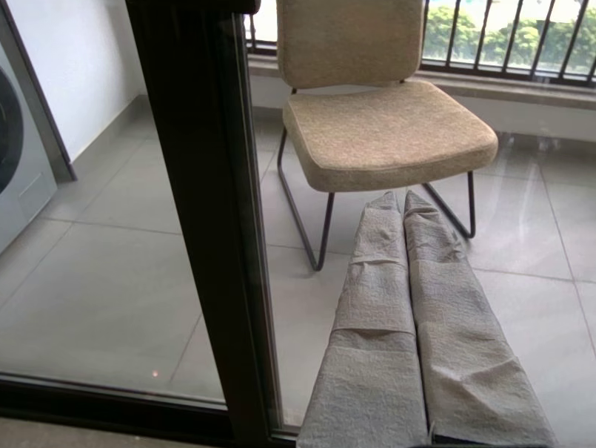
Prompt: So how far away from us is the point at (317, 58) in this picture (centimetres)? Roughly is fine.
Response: 173cm

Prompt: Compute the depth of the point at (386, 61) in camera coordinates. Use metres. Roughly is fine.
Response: 1.79m

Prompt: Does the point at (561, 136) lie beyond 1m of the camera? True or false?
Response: True

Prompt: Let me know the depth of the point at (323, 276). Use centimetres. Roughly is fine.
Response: 163cm

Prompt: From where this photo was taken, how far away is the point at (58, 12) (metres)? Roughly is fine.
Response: 1.90m

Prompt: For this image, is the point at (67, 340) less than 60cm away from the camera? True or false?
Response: False

